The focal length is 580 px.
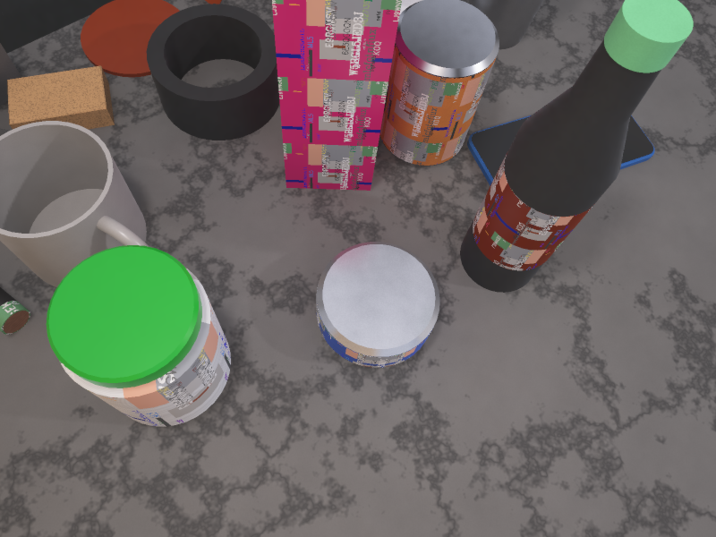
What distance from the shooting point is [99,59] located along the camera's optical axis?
0.501 metres

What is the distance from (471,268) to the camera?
1.421 ft

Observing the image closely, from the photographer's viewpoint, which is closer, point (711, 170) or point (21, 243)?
point (21, 243)

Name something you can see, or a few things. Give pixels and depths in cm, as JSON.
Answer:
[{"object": "box", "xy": [62, 98], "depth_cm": 45.9}, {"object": "bottle", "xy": [570, 149], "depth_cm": 29.6}, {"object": "can", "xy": [377, 303], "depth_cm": 39.0}, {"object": "jar", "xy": [140, 335], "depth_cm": 29.1}]

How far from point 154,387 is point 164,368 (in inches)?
0.67

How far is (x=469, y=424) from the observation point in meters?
0.395

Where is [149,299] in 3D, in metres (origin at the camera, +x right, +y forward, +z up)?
(-0.108, 0.299, -0.016)

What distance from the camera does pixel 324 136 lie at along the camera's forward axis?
0.404 meters

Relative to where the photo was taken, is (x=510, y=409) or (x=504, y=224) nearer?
(x=504, y=224)

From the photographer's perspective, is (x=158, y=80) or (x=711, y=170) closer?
(x=158, y=80)

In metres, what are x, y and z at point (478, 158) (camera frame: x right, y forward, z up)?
(0.100, 0.481, 0.091)

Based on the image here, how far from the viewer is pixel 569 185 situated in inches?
12.19

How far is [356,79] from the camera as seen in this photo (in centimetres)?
35.3

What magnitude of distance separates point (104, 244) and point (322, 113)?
168mm

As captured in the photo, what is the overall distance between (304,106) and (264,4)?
23.1 cm

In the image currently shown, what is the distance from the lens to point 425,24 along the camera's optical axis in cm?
39.8

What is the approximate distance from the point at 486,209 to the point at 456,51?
0.109 m

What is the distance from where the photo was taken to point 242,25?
0.474m
